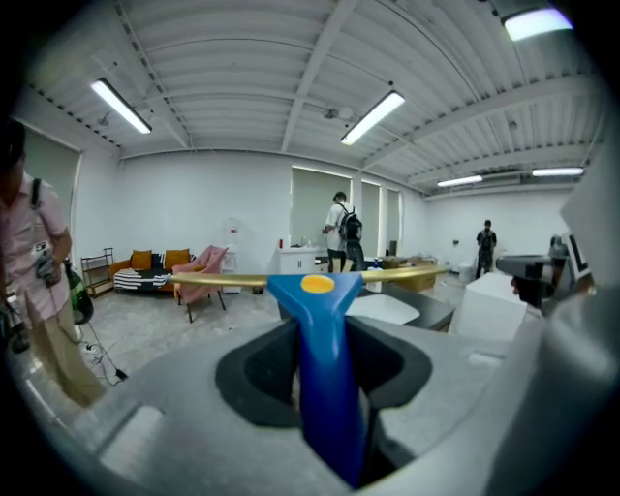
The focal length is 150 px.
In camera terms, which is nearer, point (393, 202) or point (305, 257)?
point (305, 257)

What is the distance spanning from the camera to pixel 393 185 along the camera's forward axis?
3869 mm

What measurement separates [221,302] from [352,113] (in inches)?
119.45

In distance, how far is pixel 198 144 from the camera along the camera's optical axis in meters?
1.969

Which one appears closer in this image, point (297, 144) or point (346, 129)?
point (346, 129)

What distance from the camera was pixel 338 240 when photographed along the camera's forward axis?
224.5 centimetres

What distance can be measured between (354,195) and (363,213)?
1.848 feet

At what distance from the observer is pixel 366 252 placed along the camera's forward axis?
12.429 feet

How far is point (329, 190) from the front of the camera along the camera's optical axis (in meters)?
3.276

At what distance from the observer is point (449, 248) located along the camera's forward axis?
146.27 inches

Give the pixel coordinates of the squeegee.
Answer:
(319, 290)

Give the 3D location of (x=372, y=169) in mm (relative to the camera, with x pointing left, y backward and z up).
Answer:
(-1396, -3229, 1882)

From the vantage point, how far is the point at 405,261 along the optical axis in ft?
10.435

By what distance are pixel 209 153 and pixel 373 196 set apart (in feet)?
13.147

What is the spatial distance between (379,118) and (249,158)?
2417 mm

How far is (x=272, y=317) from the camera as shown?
1739mm

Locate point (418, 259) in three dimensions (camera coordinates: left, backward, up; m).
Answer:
(-2.299, -2.895, -0.309)

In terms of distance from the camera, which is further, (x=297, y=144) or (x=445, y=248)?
(x=445, y=248)
